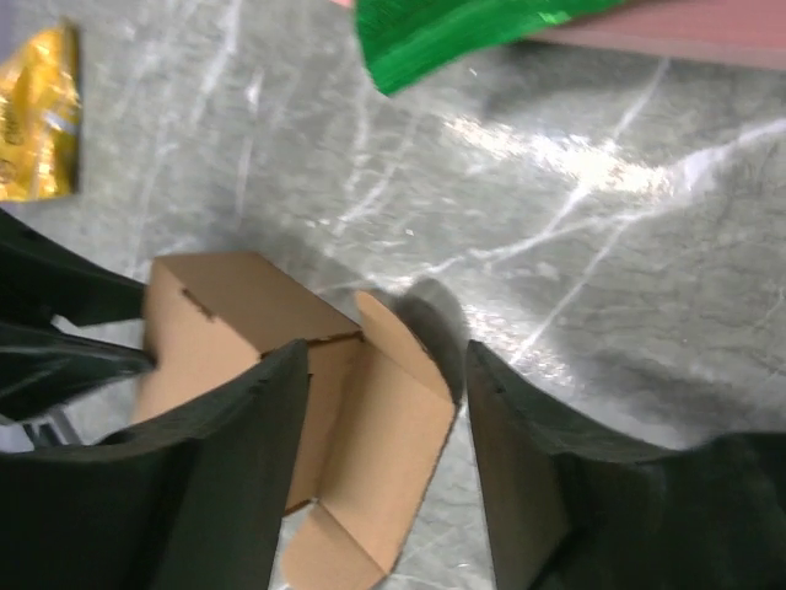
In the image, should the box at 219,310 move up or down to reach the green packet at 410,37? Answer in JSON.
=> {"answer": "up"}
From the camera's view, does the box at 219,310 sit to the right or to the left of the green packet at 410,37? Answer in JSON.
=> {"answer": "left"}
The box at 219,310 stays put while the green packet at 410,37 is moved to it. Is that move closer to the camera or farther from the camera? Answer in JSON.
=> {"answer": "farther"}
